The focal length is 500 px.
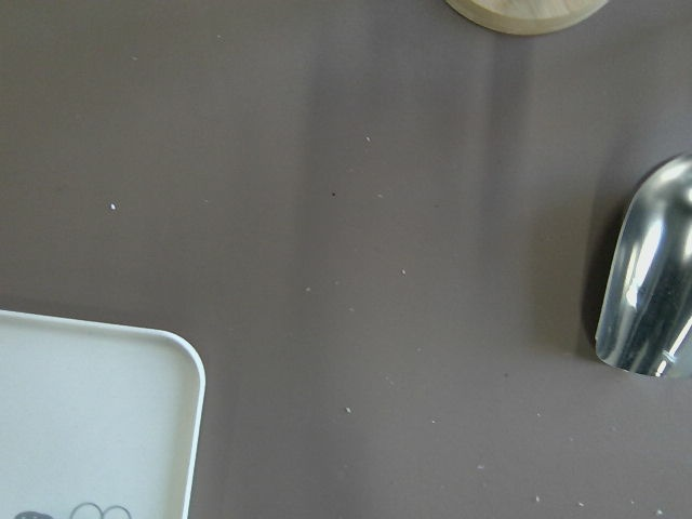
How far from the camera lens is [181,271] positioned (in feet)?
1.101

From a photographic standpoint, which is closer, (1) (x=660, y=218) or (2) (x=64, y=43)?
(1) (x=660, y=218)

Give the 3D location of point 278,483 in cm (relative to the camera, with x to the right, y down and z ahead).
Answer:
(-4.6, 15.0, 33.2)

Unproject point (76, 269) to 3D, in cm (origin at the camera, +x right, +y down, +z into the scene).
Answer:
(-18.3, 0.8, 33.7)

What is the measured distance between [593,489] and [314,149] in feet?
0.955

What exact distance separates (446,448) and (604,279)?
0.154m

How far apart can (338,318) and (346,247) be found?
4.8 cm

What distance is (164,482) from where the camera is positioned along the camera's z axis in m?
0.329

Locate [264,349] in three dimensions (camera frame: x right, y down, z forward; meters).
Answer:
(-0.055, 0.061, 0.334)

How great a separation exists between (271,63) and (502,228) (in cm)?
19.1

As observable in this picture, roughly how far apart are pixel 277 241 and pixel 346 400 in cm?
11.6

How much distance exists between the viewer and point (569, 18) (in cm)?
33.1

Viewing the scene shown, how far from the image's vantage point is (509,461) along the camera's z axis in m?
0.330

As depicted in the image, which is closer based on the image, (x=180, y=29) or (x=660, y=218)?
(x=660, y=218)

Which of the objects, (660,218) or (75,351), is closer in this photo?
(660,218)

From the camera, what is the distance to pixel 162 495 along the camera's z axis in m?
0.329

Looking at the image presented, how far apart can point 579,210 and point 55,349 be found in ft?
1.185

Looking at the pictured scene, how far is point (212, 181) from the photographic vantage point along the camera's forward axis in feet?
1.105

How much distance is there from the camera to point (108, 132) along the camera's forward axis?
339 mm

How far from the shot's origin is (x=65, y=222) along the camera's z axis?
338 millimetres

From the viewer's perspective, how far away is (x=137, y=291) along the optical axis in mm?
336
